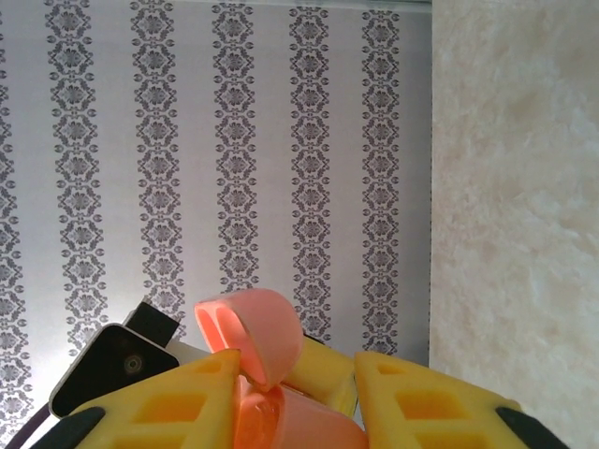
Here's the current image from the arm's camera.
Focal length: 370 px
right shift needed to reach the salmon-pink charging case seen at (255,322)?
nope

